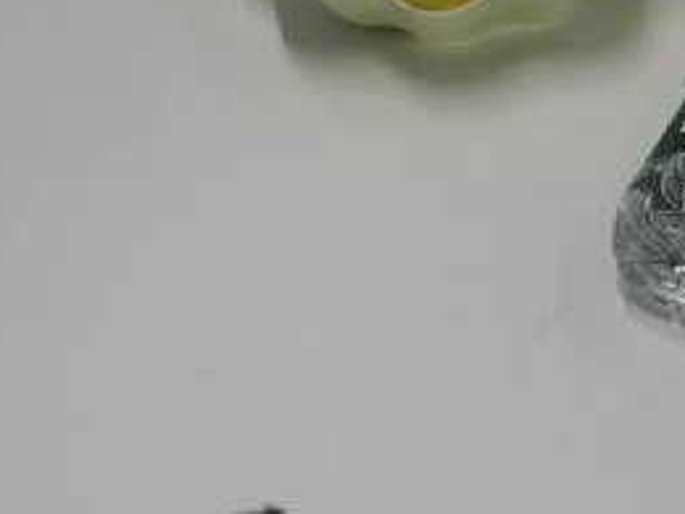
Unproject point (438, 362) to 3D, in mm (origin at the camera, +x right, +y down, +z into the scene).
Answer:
(33, 36, 447)

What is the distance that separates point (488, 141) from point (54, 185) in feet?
0.57

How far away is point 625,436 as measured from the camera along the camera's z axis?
41.5cm

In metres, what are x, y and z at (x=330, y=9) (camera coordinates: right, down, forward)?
(-0.005, -0.107, 0.562)

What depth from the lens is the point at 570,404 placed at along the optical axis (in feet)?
1.40

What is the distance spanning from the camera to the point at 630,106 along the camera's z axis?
0.53m

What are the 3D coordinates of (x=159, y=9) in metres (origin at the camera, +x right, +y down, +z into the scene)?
(-0.083, -0.114, 0.610)

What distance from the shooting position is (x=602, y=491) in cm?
40.2

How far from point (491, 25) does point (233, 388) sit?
7.95 inches

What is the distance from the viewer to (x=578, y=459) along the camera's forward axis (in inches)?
16.19

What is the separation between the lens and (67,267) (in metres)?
0.50

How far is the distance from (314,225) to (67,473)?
0.13 metres

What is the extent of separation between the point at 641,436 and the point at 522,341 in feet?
0.18

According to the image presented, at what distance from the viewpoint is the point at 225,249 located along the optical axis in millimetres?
498

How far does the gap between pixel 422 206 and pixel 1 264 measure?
160 millimetres

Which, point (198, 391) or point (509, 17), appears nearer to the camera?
point (198, 391)

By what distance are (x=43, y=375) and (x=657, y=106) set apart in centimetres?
26.0

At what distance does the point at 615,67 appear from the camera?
1.783 feet

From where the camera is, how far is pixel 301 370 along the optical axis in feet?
1.48
